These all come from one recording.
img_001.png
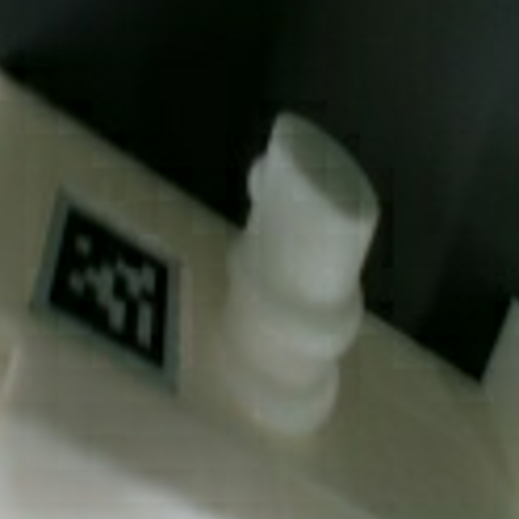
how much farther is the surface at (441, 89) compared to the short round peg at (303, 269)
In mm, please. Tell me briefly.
The surface at (441, 89) is farther by 34 mm.

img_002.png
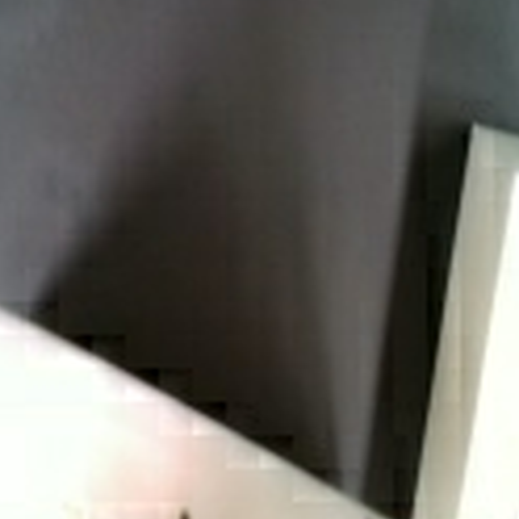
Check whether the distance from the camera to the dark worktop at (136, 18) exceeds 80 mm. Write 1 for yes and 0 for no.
1

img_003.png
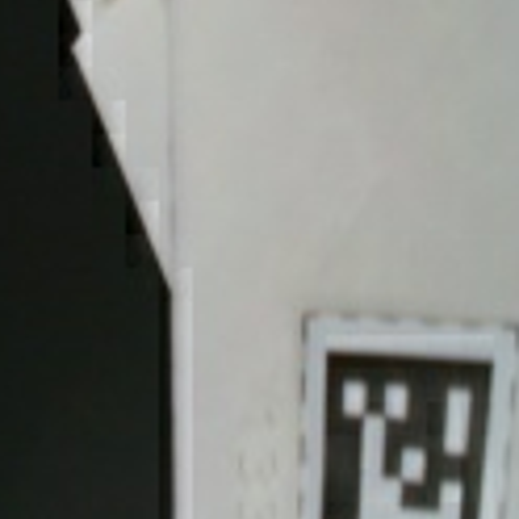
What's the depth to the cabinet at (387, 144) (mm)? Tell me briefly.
I'd estimate 76 mm.

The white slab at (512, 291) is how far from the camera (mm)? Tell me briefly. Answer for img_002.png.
Maybe 186 mm.

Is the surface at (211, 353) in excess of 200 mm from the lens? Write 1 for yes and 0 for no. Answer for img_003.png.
0

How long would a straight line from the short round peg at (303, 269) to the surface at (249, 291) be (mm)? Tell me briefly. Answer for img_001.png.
Roughly 10 mm.

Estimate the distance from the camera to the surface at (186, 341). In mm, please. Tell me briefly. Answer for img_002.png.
Around 214 mm.

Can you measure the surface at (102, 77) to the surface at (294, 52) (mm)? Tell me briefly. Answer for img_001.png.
Straight line: 40 mm.

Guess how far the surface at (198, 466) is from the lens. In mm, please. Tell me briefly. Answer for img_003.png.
That's 83 mm.

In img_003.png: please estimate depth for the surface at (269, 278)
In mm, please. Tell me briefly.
Approximately 80 mm.

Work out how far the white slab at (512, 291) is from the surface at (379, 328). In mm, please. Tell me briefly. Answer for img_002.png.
Somewhere around 45 mm.

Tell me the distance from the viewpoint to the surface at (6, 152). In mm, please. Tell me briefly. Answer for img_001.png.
Around 121 mm.

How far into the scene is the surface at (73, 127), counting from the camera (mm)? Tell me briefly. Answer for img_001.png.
I'd say 137 mm.

